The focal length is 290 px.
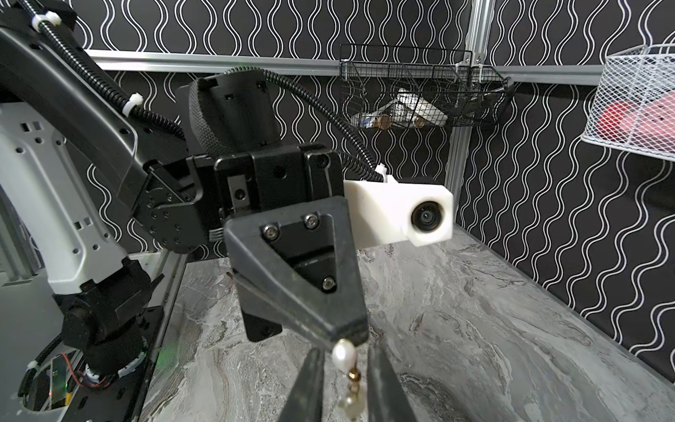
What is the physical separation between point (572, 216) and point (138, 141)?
2.298 feet

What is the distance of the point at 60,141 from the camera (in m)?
0.332

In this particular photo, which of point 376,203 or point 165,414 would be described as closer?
point 376,203

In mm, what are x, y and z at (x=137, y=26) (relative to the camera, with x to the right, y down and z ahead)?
(-361, -312, 524)

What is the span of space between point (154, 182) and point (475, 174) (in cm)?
76.2

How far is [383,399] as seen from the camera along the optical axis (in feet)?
0.236

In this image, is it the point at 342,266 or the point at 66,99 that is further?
the point at 66,99

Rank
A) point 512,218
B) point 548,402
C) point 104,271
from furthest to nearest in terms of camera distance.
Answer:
point 512,218, point 548,402, point 104,271

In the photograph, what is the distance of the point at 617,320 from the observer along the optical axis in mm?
493

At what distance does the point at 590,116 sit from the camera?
1.260 feet

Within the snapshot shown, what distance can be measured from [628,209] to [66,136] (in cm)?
75.4

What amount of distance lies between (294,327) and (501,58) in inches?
29.84

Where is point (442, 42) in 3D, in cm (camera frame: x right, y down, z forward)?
(25.7, -38.5, 67.9)

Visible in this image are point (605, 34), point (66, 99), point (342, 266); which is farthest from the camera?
point (605, 34)

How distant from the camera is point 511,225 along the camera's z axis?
0.682m

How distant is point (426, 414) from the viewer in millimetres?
378

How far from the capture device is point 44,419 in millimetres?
374

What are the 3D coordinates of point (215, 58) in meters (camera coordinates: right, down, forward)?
(-0.235, -0.276, 0.559)

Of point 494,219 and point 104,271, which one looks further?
point 494,219

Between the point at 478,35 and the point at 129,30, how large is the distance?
744 millimetres

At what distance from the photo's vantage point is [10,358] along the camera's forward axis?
44.8 cm

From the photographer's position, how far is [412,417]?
0.223ft

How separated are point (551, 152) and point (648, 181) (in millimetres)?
166
